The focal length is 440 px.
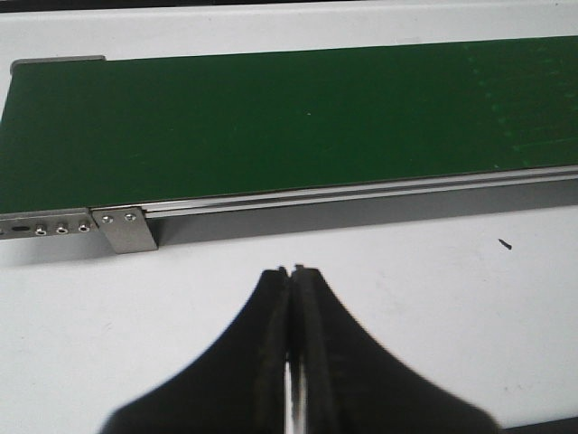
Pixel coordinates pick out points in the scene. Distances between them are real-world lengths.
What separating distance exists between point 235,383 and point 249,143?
0.294 m

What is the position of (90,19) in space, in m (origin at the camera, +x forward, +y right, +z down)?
(0.519, -0.231, -0.206)

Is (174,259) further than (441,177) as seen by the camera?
Yes

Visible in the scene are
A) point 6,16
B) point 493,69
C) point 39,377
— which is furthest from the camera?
point 6,16

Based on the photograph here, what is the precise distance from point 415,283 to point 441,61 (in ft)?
0.664

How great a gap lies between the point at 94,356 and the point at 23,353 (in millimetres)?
51

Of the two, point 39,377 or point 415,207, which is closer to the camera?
point 39,377

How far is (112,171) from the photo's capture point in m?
0.329

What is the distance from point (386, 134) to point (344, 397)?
1.037ft

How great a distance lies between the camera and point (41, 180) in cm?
32.2

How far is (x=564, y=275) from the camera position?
37.7 cm

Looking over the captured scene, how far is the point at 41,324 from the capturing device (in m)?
0.338

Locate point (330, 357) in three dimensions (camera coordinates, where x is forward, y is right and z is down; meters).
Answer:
(0.072, 0.007, 0.026)

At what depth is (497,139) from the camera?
0.360 meters

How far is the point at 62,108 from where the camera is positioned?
0.359 m

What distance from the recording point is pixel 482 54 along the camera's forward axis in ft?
1.357

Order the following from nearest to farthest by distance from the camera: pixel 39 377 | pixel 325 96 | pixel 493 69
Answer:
pixel 39 377 → pixel 325 96 → pixel 493 69

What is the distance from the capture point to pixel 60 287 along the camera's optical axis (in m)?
0.353

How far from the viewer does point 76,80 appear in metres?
0.375

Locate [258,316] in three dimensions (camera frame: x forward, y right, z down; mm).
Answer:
(91, -6, 24)

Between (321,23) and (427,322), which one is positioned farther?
(321,23)

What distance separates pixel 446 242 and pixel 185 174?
0.753 ft

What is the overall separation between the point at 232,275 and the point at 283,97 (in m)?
0.155
